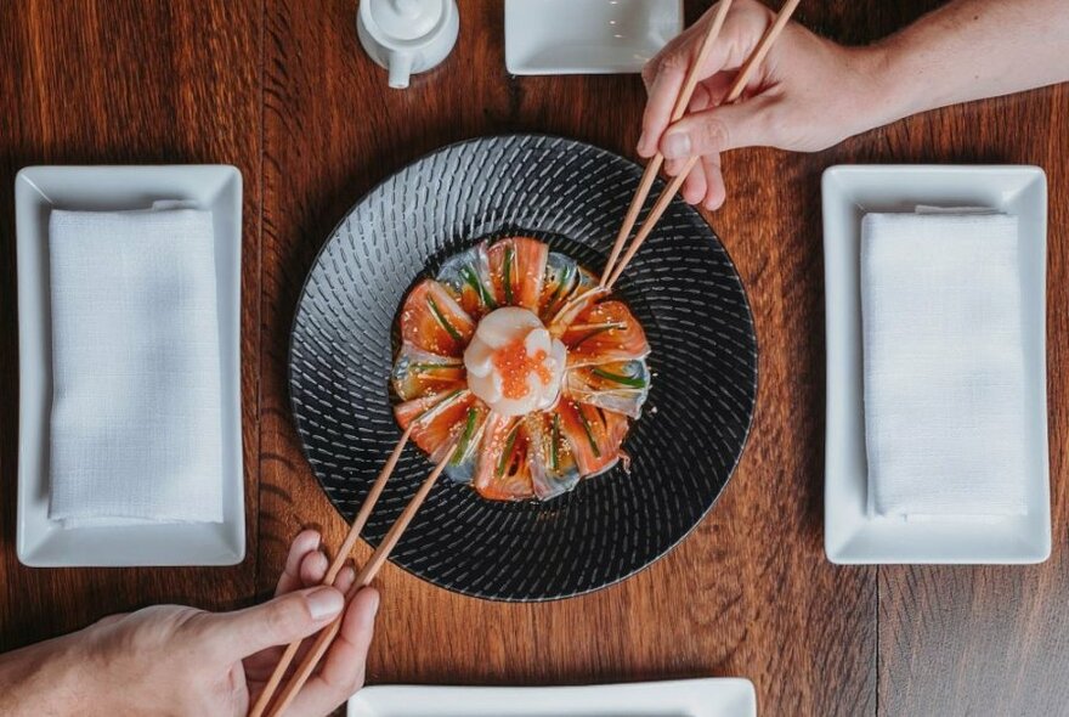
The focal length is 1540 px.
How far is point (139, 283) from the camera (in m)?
0.925
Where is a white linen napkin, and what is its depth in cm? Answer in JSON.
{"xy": [134, 368], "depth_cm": 92.6}
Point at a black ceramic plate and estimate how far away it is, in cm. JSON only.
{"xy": [578, 230], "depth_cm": 94.1}
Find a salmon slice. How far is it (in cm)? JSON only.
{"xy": [503, 461], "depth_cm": 93.8}
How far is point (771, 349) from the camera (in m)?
0.951
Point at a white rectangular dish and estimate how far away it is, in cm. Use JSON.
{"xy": [37, 362], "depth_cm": 93.3}
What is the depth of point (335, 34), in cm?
95.1
